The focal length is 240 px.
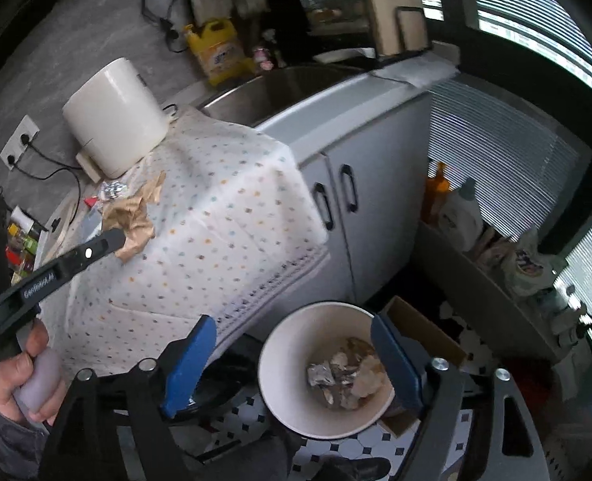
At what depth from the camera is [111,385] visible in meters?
0.054

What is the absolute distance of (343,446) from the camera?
0.722m

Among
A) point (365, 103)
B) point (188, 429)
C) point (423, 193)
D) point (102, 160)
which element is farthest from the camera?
point (188, 429)

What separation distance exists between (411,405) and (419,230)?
868mm

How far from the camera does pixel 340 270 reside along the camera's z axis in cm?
63.3

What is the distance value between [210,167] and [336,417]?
1.709 ft

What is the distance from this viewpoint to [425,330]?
582 mm

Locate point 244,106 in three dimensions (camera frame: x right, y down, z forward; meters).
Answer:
(-0.146, -0.385, 0.609)

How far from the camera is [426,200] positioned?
72.7 cm

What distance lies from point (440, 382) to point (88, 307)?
40.8 cm

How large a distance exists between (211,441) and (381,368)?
98.5 cm

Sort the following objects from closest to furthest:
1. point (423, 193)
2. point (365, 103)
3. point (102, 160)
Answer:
point (365, 103), point (102, 160), point (423, 193)

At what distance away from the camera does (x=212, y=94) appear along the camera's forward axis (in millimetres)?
590

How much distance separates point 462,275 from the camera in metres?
0.730

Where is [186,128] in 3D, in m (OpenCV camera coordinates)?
(-0.240, -0.250, 0.456)

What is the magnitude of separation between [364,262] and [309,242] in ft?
1.143

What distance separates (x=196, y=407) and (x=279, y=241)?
0.696m

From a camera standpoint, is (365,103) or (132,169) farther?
(132,169)

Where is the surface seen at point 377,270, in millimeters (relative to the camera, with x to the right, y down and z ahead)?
(281, 104, 806)

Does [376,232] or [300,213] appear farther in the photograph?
[376,232]

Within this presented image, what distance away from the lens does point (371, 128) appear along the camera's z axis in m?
0.372

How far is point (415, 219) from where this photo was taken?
745 millimetres
